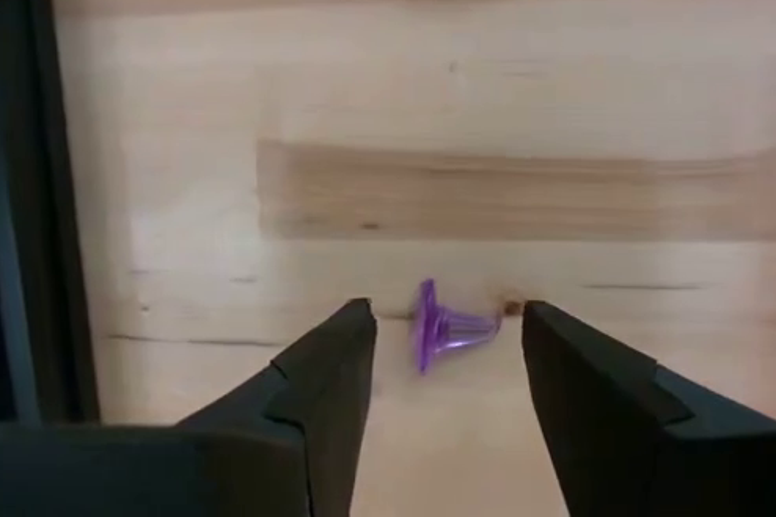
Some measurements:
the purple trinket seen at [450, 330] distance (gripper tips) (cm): 2.0
